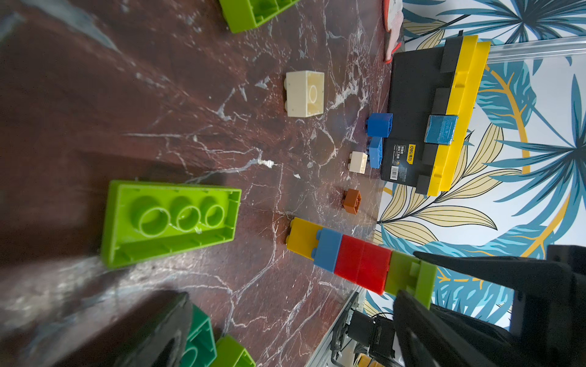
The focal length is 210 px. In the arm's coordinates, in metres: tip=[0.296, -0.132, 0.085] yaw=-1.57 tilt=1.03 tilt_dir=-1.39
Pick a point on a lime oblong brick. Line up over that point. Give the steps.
Lime oblong brick: at (171, 219)
Where the gripper would land: (199, 249)
Error right in the image ≈ -0.018 m
Error up in the image ≈ 0.030 m
Image right, in the arm's axes = (cos(yaw), sin(yaw)) = (cos(-1.57), sin(-1.57)) = (0.001, -1.000)
Image up, in the arm's axes = (-sin(yaw), cos(yaw)) = (1.000, 0.001)
Move = error right * image right + error up * image up = -0.018 * (0.001, -1.000) + 0.030 * (1.000, 0.001) = (0.030, 0.018) m
New position = tip + move = (0.296, -0.132) + (0.030, 0.018) = (0.326, -0.114) m
Distance to move = sqrt(0.030^2 + 0.018^2) = 0.035 m
Already lined up (within 0.02 m)? 0.035 >= 0.02, so no
